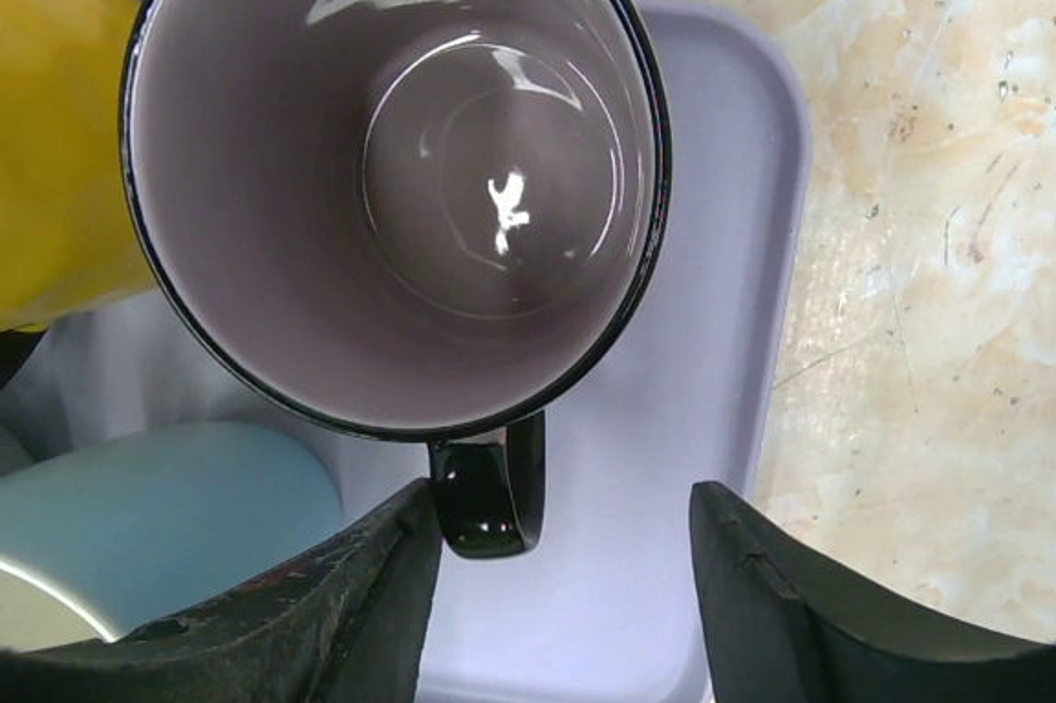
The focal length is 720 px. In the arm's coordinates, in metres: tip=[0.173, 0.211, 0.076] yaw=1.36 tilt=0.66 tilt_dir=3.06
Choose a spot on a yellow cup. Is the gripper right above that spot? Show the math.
Yellow cup: pixel (70, 255)
Spot straight below the gripper: (591, 424)
Offset right in the image ~ -0.103 m
Offset up in the image ~ 0.048 m
Image right, in the arm's axes = (cos(yaw), sin(yaw)) = (cos(1.36), sin(1.36)) = (0.209, 0.978)
Image up, in the arm's axes = (-sin(yaw), cos(yaw)) = (-0.978, 0.209)
Move = offset right * image right + offset up * image up = -0.103 * (0.209, 0.978) + 0.048 * (-0.978, 0.209) = (-0.068, -0.091) m
New position = tip + move = (0.173, 0.211) + (-0.068, -0.091) = (0.105, 0.120) m
Length of the move = sqrt((-0.068)**2 + (-0.091)**2) = 0.114 m
Lined up (within 0.02 m)? 0.114 >= 0.02, so no
